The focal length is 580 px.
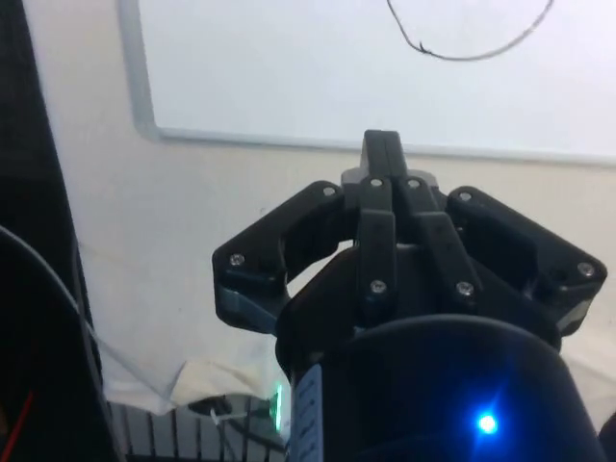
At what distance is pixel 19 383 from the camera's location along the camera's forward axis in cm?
115.0

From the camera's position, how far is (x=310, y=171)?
25.99 inches

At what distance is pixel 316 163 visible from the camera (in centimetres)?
65.2

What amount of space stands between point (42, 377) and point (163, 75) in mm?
800

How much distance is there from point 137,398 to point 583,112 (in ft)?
2.514

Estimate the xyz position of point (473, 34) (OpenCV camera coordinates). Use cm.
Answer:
(15.1, -19.2, 54.8)

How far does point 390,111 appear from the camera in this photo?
606 millimetres

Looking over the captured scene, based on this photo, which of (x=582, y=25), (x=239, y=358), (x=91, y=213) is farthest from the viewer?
(x=239, y=358)

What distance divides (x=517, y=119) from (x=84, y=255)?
1.782 feet

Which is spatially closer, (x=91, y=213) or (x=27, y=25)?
(x=27, y=25)

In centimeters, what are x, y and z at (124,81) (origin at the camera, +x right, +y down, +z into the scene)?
(-18.6, -16.1, 59.3)

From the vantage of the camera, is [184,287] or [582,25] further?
[184,287]

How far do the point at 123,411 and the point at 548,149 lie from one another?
770mm

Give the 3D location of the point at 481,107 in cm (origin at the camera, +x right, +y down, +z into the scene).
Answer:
(17.5, -13.7, 60.0)

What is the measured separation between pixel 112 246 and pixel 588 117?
56.9cm

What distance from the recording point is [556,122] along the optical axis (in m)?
0.608

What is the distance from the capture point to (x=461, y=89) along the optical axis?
0.586 meters

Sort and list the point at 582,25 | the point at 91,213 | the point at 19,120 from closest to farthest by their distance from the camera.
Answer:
the point at 582,25 → the point at 91,213 → the point at 19,120

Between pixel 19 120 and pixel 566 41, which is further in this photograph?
pixel 19 120

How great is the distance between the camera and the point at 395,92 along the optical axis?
1.940 ft

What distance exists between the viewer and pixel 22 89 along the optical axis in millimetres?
1355

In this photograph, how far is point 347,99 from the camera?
1.963 ft

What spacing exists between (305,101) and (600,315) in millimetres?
495
